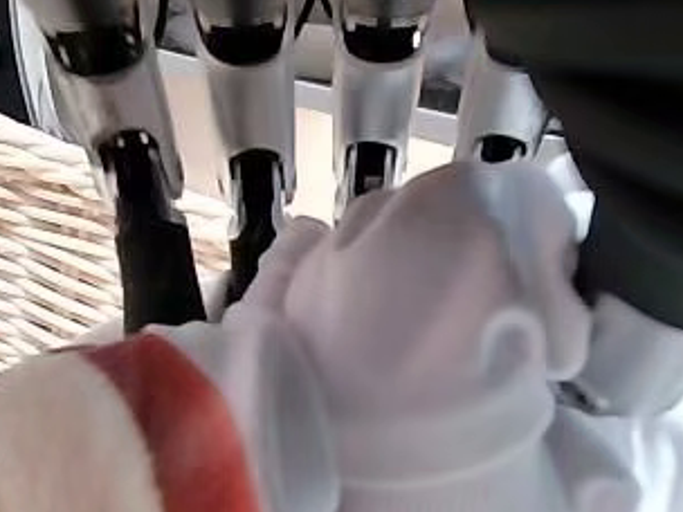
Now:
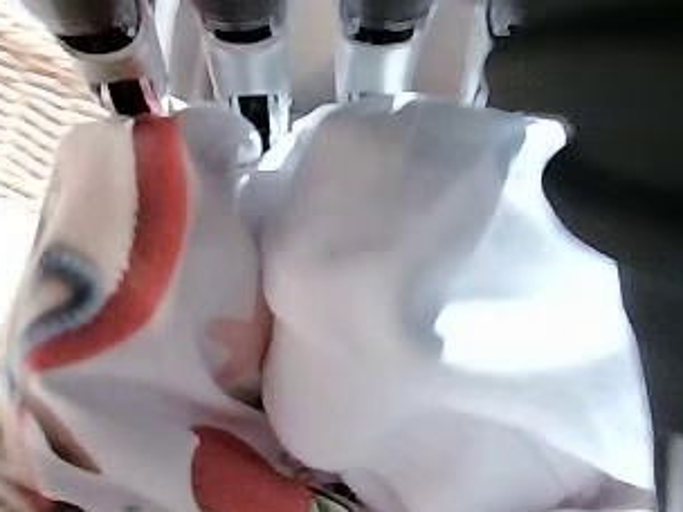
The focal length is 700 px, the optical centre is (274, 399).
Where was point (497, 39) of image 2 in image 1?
on the gripper
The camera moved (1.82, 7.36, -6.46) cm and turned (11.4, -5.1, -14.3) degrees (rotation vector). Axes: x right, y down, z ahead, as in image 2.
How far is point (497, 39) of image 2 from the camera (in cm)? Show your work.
Match in image 1: it moves with the camera, so can't triangulate
Estimated depth ≈ 5.9 cm
